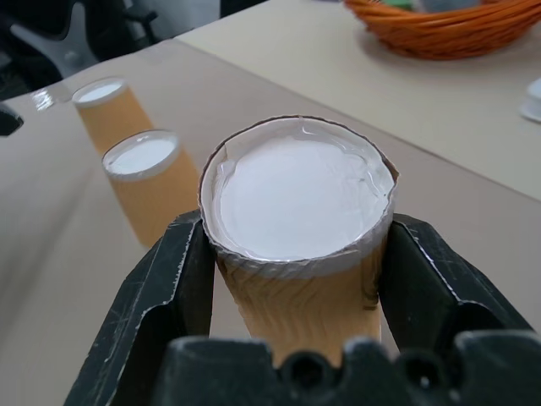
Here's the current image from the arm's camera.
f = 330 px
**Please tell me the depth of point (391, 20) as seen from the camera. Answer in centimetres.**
It's 38 centimetres away.

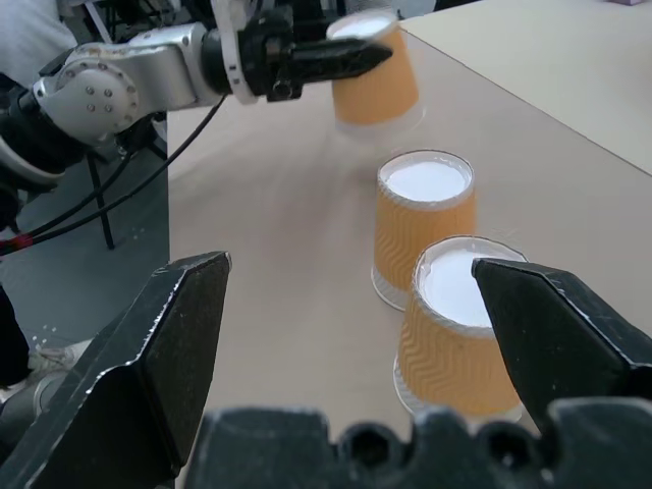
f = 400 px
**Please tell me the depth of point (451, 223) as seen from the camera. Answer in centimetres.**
It's 21 centimetres away.

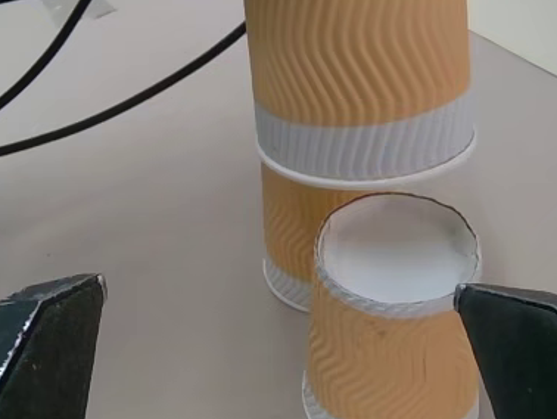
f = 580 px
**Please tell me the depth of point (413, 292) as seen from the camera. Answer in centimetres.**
It's 16 centimetres away.

